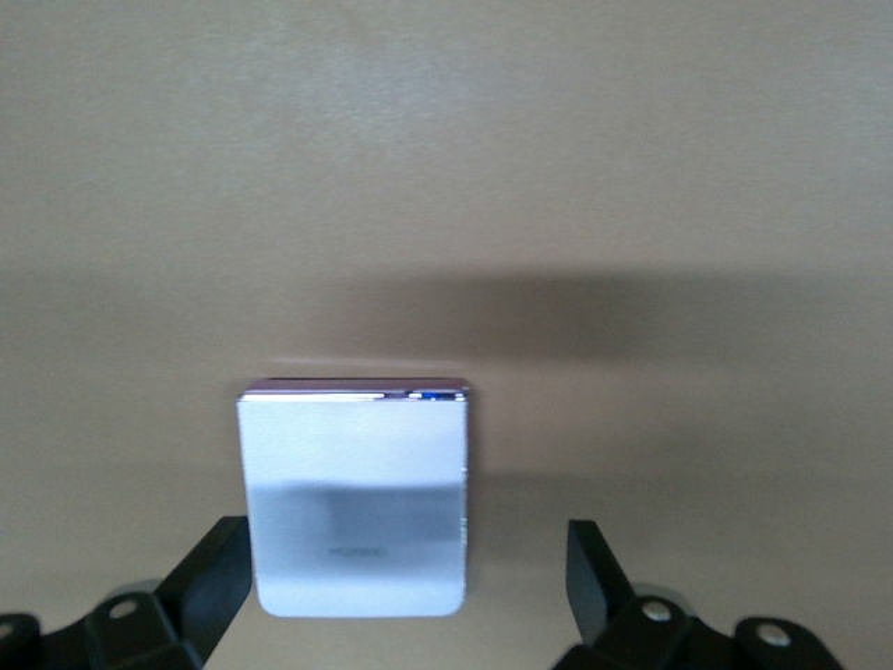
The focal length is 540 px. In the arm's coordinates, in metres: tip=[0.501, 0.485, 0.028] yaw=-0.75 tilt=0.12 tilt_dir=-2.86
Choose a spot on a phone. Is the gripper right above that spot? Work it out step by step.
Phone: at (356, 494)
Going straight down, the gripper lands at: (419, 509)
Gap right in the image ≈ -0.020 m
Gap up in the image ≈ 0.006 m
Image right, in the arm's axes = (cos(yaw), sin(yaw)) = (cos(-0.75), sin(-0.75)) = (0.732, -0.682)
Image up, in the arm's axes = (-sin(yaw), cos(yaw)) = (0.682, 0.732)
Move = gap right × image right + gap up × image up = -0.020 × (0.732, -0.682) + 0.006 × (0.682, 0.732) = (-0.011, 0.018) m
Target = tip + move = (0.501, 0.485) + (-0.011, 0.018) = (0.490, 0.503) m
Distance to move = √((-0.011)² + 0.018²) = 0.021 m
Lined up (within 0.02 m)? 0.021 ≥ 0.02, so no
